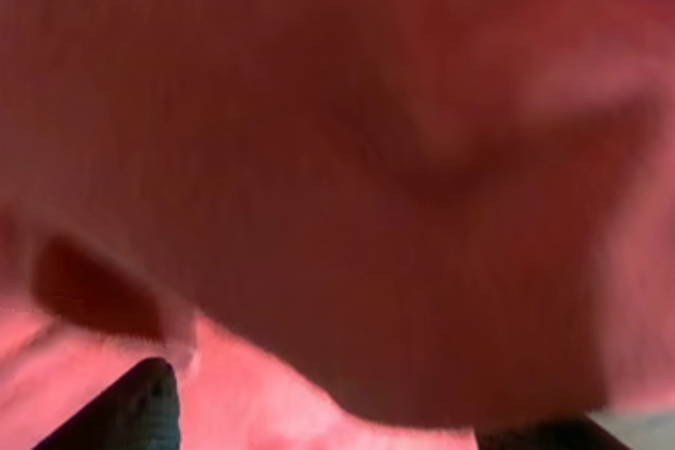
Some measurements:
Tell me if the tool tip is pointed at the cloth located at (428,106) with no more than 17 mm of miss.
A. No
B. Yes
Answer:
A
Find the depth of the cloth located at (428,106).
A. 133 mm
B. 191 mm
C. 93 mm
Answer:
A
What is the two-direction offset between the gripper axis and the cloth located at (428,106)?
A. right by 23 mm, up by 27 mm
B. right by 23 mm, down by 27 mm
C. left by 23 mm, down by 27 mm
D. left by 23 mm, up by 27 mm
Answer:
A
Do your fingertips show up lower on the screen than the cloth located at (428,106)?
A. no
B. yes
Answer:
B
